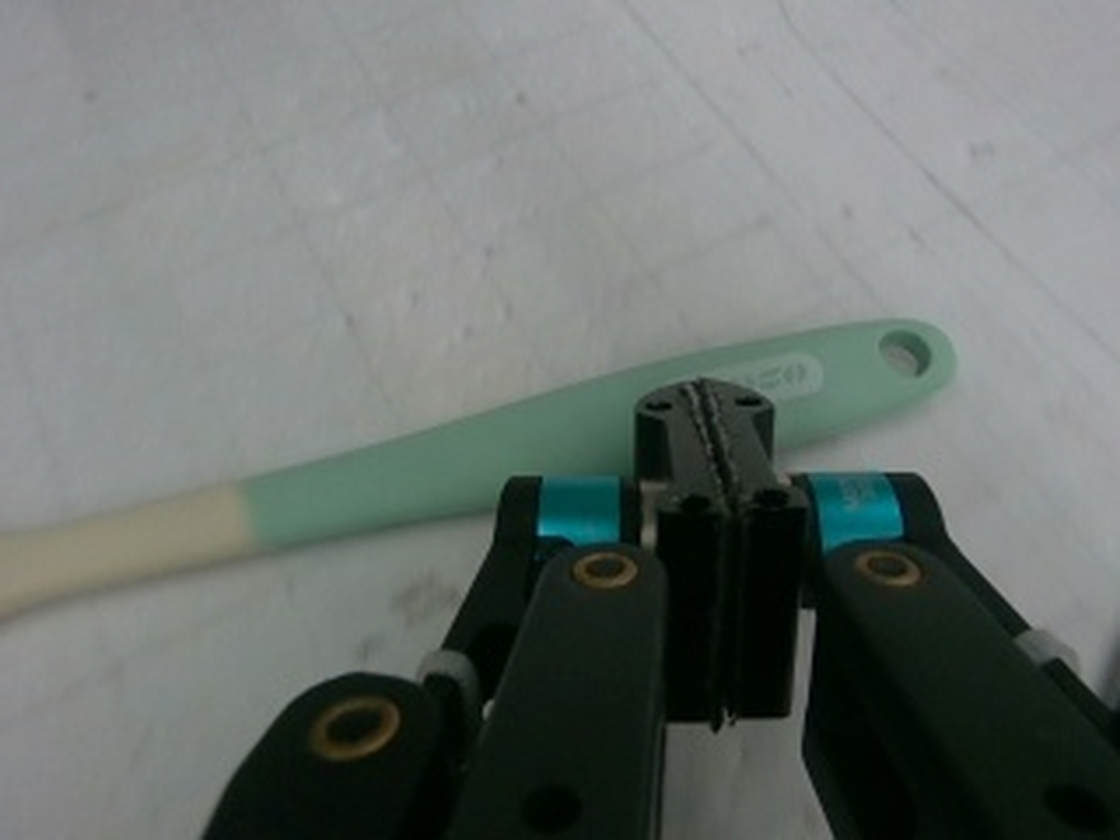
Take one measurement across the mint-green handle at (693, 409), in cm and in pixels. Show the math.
Physical size ≈ 10.9 cm
Edges: (250, 499), (953, 357)
Apparent size = √((953 - 250)² + (499 - 357)²) = 717 px
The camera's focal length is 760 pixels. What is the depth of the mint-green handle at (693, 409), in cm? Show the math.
Distance from the camera = focal length × physical size / apparent size = 760 × 10.9 / 717 = 11.6 cm
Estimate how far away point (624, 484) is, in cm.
8.0
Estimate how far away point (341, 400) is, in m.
0.117
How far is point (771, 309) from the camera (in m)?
0.126
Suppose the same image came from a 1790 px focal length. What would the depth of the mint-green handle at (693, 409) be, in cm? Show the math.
Distance from the camera = focal length × physical size / apparent size = 1790 × 10.9 / 717 = 27.2 cm
